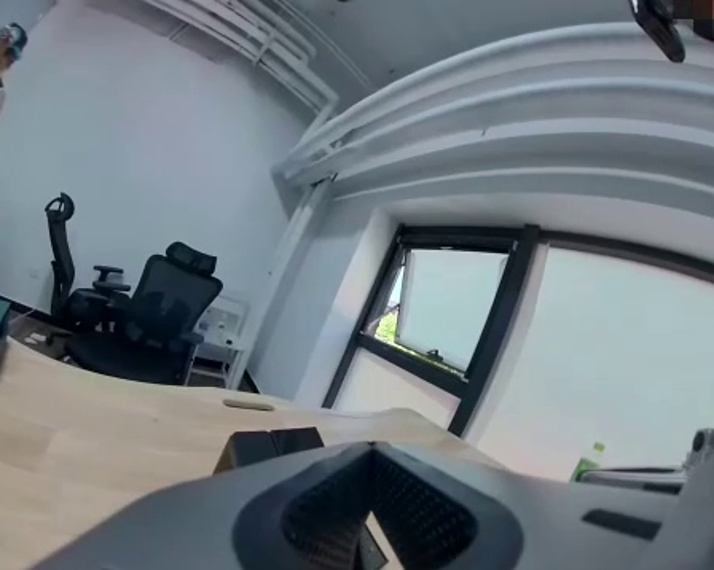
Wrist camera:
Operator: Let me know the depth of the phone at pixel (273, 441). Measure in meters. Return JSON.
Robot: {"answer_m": 0.22}
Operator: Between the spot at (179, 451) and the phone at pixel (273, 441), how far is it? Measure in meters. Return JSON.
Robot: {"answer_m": 0.15}
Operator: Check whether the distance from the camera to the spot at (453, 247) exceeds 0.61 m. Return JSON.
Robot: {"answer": true}
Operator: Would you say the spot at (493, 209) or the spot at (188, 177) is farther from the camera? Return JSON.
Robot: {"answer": "spot at (188, 177)"}
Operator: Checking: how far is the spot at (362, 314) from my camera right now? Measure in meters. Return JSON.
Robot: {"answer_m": 1.62}
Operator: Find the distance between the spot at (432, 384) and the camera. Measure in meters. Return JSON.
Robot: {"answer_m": 1.10}
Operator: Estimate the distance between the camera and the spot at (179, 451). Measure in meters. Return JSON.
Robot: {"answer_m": 0.23}
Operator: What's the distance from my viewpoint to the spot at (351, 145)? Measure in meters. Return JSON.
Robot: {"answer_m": 1.45}
